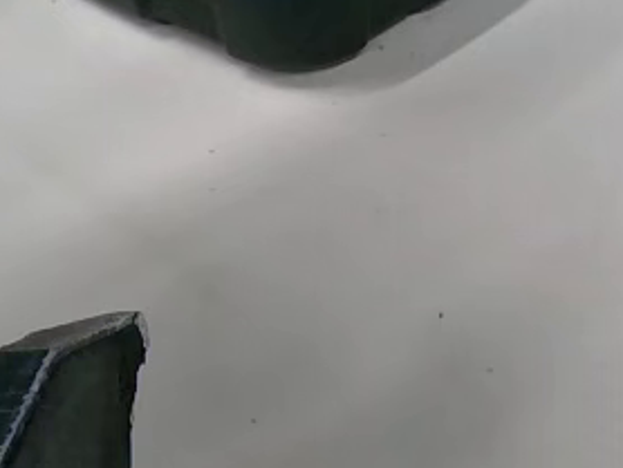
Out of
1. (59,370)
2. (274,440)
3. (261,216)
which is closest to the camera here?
(59,370)

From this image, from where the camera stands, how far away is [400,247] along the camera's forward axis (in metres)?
0.212

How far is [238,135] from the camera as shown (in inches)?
9.67

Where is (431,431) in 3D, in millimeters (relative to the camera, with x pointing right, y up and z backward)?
(24, -39, -174)

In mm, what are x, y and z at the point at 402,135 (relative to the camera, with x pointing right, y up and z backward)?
(25, 26, -242)

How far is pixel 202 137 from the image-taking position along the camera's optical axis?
24.5 centimetres

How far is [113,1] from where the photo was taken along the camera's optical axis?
286mm

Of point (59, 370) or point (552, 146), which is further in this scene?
point (552, 146)

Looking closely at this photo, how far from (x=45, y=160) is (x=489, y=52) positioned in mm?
130

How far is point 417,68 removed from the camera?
0.263 meters

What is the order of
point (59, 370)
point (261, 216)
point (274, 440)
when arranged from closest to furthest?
point (59, 370) → point (274, 440) → point (261, 216)

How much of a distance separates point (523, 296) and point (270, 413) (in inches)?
2.50

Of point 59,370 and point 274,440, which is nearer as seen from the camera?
point 59,370

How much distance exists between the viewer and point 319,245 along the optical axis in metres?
0.214

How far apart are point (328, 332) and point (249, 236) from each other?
0.119ft

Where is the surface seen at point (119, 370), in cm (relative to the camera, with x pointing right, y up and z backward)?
(-2.0, -1.5, -9.5)

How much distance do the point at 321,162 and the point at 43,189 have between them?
72 millimetres

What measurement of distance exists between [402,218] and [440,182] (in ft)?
0.055

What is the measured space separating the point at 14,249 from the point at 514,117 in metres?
0.134

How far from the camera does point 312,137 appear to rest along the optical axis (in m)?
0.243

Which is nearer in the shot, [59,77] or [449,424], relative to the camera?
[449,424]

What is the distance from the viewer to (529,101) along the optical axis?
9.82 inches

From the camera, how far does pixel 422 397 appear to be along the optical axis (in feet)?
0.590
